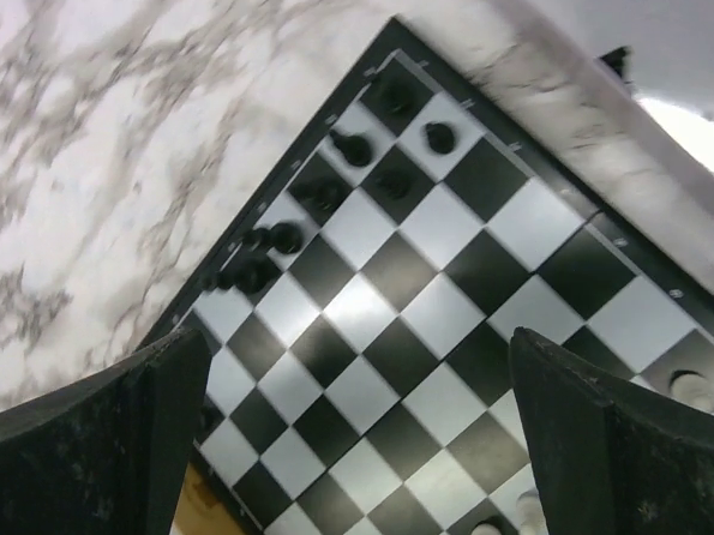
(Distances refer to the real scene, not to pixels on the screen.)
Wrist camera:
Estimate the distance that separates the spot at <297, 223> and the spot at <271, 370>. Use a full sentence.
The direct distance between the spot at <297, 223> and the spot at <271, 370> works out to 86 millimetres.
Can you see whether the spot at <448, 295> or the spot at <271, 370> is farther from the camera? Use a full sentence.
In this photo, of the spot at <448, 295> and the spot at <271, 370>, the more distant one is the spot at <271, 370>.
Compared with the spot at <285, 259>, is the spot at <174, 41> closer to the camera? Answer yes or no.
No.
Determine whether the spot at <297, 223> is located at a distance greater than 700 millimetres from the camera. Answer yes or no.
No.
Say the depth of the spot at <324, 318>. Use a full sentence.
In camera coordinates, the spot at <324, 318> has a depth of 289 millimetres.
